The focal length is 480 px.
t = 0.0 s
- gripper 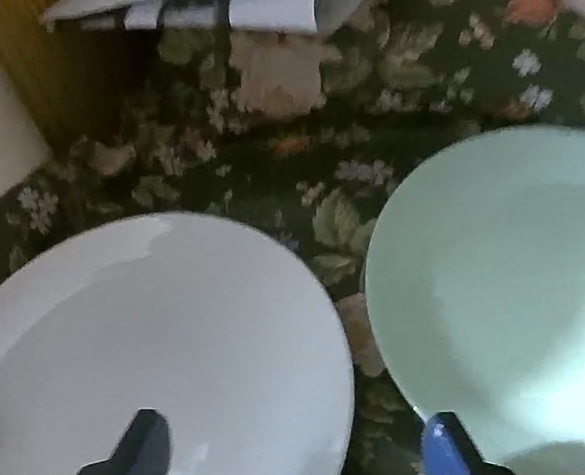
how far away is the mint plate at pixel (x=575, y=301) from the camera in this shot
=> About 17.2 centimetres.
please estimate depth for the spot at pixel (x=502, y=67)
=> About 19.9 centimetres.
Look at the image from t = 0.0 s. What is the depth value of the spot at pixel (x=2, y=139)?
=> About 21.2 centimetres.
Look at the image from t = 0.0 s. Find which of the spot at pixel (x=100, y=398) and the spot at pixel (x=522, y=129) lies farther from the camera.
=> The spot at pixel (x=522, y=129).
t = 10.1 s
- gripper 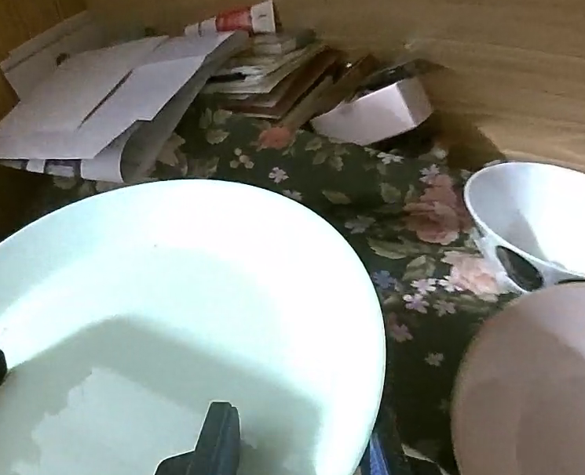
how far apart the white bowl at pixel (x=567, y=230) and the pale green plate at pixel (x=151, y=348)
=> About 30.5 centimetres.
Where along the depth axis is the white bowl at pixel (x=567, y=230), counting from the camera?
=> About 32.0 centimetres.
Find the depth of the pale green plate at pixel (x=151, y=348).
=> About 14.8 centimetres.
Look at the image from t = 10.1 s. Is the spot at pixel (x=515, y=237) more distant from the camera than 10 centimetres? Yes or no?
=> Yes.
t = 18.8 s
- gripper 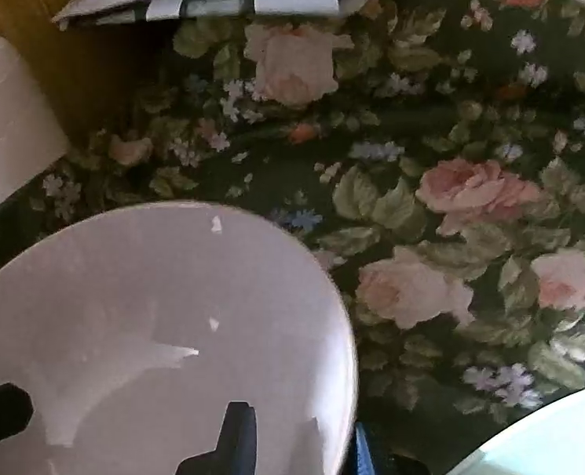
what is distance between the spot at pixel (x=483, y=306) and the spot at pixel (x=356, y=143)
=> About 12.7 centimetres.
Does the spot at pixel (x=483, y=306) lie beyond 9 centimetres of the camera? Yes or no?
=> Yes.
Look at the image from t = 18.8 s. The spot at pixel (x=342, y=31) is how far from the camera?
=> About 23.5 centimetres.
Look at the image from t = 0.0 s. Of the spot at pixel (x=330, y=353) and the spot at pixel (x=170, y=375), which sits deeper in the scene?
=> The spot at pixel (x=170, y=375).
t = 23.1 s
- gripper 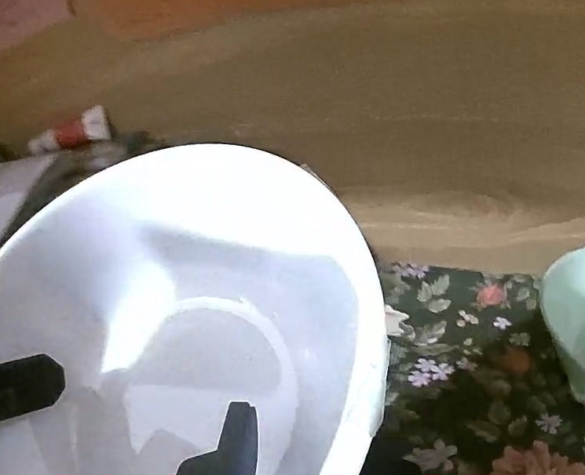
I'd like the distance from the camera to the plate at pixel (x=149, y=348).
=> About 16.2 centimetres.
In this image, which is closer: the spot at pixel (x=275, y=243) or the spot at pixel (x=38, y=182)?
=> The spot at pixel (x=275, y=243).
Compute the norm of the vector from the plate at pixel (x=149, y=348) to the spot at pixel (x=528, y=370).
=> About 25.2 centimetres.
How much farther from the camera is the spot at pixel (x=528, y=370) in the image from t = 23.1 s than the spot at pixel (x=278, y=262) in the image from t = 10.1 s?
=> 14.0 centimetres.
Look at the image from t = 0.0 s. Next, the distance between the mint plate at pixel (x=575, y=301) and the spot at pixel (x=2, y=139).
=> About 27.4 centimetres.
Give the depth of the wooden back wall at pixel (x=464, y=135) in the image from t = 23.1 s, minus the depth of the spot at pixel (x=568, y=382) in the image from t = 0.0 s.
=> 17.8 centimetres.
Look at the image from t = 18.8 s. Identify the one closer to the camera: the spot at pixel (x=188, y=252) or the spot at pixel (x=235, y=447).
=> The spot at pixel (x=235, y=447).
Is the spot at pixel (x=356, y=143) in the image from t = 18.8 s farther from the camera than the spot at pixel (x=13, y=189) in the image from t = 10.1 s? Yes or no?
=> No.
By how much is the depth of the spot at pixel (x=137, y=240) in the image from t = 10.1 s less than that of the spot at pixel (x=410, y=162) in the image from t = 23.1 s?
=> 18.5 centimetres.
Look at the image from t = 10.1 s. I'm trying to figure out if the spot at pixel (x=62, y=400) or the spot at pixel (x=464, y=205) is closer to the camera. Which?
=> The spot at pixel (x=62, y=400).
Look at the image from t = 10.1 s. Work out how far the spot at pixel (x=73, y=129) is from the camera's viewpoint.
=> About 29.9 centimetres.
